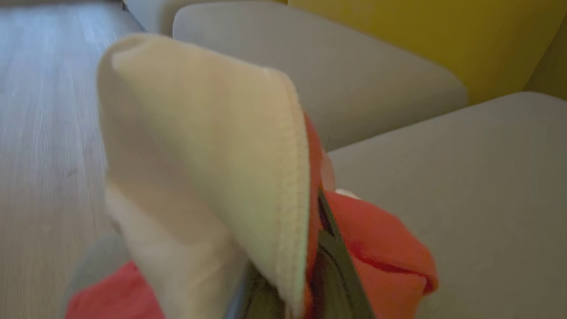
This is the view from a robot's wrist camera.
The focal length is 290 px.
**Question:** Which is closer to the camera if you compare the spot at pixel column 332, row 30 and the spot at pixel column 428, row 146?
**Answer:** spot at pixel column 428, row 146

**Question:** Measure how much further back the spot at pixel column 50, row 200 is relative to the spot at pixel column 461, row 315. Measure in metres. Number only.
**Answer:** 0.589

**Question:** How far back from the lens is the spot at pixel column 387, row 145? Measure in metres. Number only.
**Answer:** 0.440

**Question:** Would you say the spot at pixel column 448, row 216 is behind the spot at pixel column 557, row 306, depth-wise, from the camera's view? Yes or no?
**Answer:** Yes

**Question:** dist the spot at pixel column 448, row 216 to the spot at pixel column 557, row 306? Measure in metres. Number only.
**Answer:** 0.115

